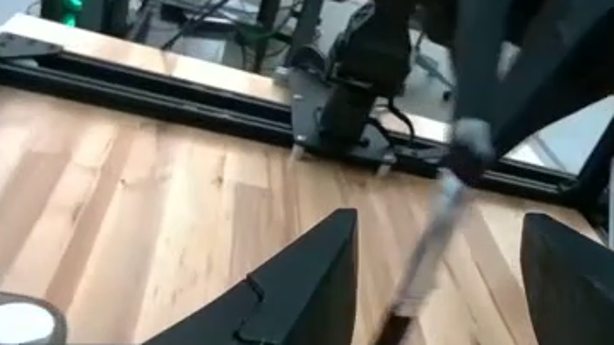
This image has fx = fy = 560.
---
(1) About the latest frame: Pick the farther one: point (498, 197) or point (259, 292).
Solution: Point (498, 197).
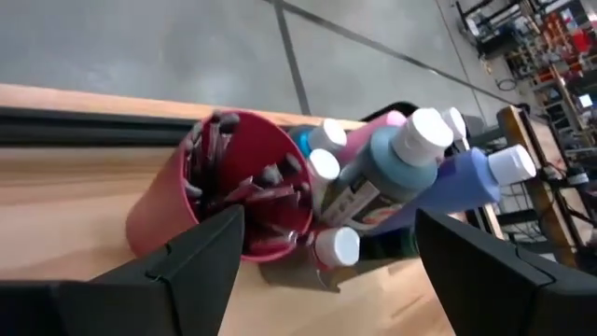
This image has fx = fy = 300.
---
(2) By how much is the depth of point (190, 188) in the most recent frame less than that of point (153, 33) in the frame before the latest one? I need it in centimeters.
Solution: 232.0 centimetres.
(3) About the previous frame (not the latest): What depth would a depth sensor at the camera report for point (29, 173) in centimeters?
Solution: 50.5 centimetres.
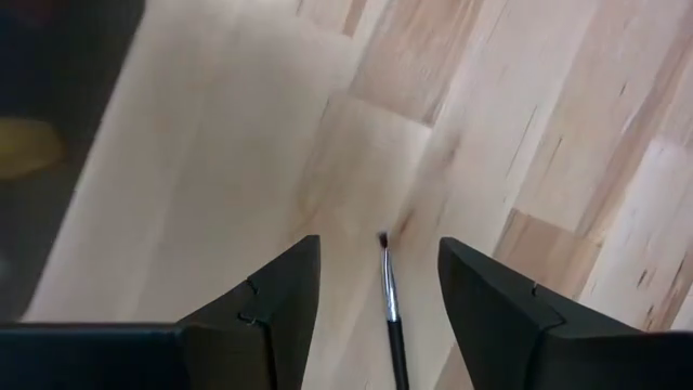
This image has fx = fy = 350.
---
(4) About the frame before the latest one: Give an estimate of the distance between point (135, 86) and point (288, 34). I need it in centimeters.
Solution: 108.8 centimetres.
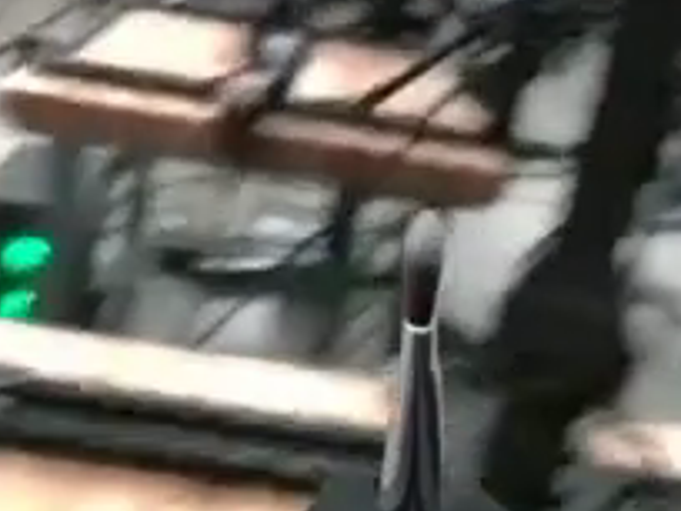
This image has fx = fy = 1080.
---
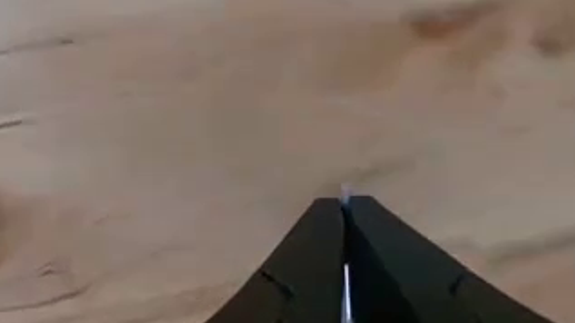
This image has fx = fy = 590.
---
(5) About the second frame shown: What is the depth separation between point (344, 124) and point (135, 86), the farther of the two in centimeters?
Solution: 71.9 centimetres.
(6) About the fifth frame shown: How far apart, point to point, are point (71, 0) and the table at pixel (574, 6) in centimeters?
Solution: 8.3 centimetres.
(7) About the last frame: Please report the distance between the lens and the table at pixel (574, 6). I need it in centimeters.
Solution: 9.4 centimetres.
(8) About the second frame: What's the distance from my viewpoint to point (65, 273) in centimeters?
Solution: 18.8 centimetres.
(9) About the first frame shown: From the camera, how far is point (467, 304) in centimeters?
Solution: 51.2 centimetres.
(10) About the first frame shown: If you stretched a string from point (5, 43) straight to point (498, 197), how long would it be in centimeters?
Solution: 60.2 centimetres.
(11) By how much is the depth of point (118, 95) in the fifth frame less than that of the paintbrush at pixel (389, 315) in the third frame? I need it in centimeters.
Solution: 4.6 centimetres.
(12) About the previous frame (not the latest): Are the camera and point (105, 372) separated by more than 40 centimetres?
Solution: Yep.
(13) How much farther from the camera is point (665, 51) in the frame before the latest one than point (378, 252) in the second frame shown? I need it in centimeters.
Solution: 25.2 centimetres.
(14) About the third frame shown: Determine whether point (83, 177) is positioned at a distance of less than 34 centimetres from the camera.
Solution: Yep.
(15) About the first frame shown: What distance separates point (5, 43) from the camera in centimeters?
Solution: 63.2 centimetres.
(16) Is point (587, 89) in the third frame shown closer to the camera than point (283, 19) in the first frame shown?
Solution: Yep.
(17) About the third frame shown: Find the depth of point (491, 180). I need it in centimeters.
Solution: 14.6 centimetres.
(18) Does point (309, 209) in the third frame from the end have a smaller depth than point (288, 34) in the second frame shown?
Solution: Yep.
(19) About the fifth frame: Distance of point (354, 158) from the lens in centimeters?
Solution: 10.7 centimetres.
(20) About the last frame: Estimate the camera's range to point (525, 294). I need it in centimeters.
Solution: 11.8 centimetres.
